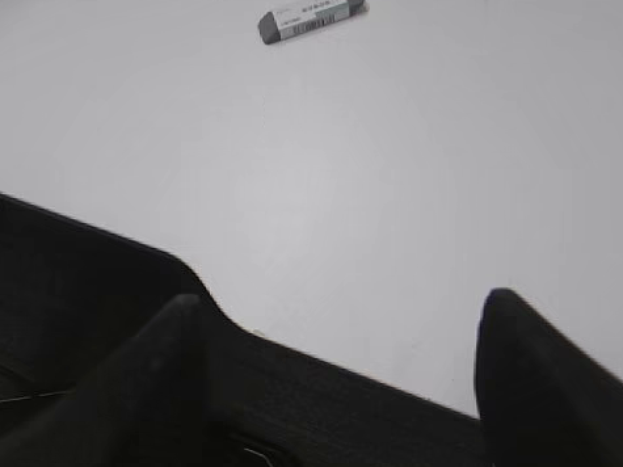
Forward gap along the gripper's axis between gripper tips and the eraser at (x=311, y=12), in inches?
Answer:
11.4
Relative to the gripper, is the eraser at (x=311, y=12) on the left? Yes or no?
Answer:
yes
